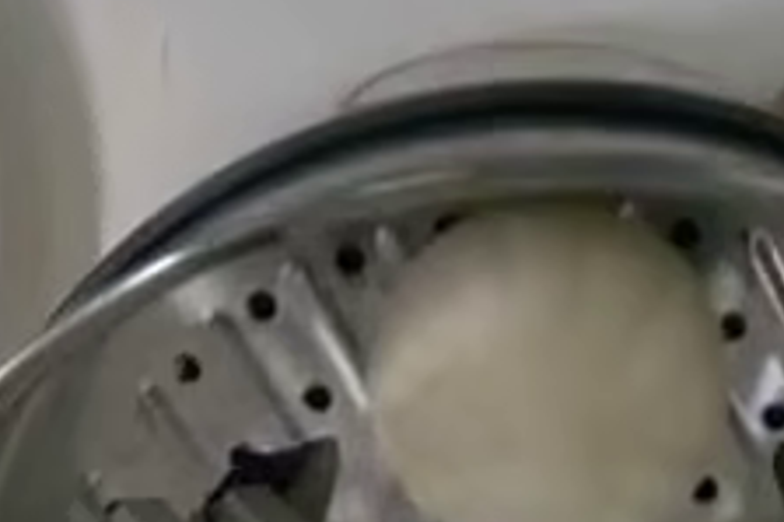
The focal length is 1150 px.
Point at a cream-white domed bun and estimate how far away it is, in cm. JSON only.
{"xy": [551, 362], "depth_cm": 22.0}
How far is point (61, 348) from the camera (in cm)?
19.7
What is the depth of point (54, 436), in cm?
26.4
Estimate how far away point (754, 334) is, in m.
0.26
